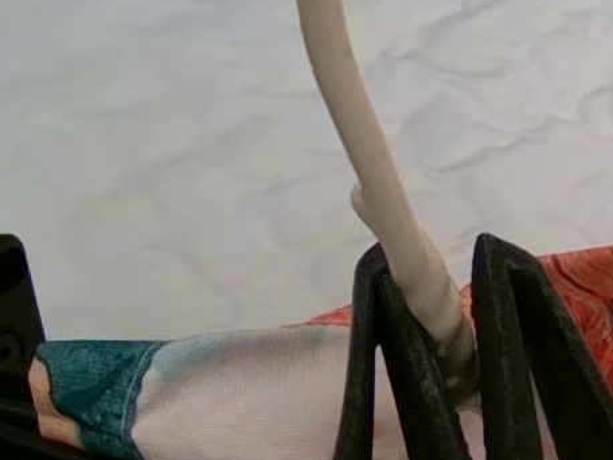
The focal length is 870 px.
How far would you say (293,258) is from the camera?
617mm

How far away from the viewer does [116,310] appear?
595mm

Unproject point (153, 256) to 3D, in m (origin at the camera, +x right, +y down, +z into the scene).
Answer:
(-0.105, 0.019, 0.618)

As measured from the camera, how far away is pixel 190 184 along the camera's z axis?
65.0cm

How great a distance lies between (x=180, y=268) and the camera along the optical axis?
613mm

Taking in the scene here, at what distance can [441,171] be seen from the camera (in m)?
0.66

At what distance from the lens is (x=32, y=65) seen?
2.289 feet

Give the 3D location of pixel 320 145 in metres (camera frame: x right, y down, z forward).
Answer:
(0.012, -0.063, 0.669)

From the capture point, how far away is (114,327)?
1.923ft

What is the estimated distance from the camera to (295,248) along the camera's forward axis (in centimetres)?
62.2

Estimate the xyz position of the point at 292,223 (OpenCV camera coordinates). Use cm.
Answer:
(-0.9, -0.3, 63.3)

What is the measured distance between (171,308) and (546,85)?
36.0 cm

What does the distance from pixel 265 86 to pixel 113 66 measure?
11.9 cm

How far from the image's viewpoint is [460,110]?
69.8 centimetres
